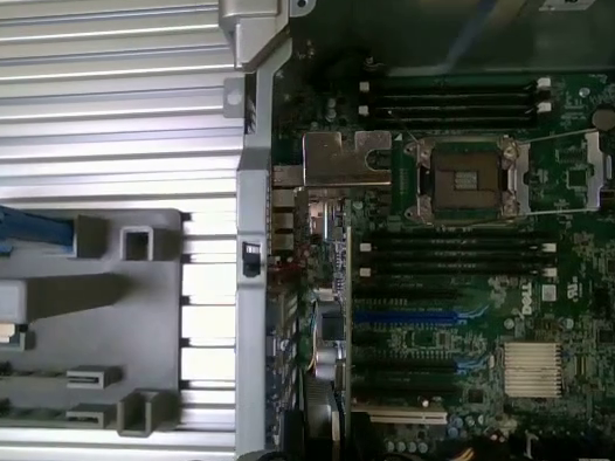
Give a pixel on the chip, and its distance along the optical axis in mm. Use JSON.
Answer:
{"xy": [4, 311], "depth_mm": 286}

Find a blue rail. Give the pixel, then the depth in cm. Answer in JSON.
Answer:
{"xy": [11, 226], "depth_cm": 31.9}

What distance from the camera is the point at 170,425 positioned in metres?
0.41

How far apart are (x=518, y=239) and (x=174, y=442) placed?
14.07 inches

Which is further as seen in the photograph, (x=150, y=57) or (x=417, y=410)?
(x=150, y=57)

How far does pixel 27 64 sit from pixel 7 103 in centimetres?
4.4

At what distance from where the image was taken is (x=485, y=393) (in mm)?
386

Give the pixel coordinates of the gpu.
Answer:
(345,159)

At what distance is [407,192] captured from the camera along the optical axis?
40.1 cm

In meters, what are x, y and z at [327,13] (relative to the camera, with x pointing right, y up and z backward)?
(0.013, 0.135, -0.291)

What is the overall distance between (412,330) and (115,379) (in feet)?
0.90

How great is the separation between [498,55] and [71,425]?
481 millimetres

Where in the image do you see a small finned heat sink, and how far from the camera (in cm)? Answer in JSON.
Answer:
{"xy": [532, 367], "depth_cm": 37.6}

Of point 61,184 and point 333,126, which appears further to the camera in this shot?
point 61,184

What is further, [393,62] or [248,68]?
[393,62]

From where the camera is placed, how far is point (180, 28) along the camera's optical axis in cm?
44.6

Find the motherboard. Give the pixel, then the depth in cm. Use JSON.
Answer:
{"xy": [501, 315], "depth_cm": 39.1}

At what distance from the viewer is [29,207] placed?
0.44 metres

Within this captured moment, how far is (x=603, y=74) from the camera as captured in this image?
39.9cm

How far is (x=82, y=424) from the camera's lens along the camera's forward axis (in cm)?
39.5

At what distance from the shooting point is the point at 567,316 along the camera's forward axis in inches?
15.26

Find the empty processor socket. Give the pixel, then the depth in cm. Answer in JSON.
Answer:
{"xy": [465, 178], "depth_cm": 39.8}

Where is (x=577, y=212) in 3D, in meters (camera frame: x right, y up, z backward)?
(0.225, 0.015, -0.392)
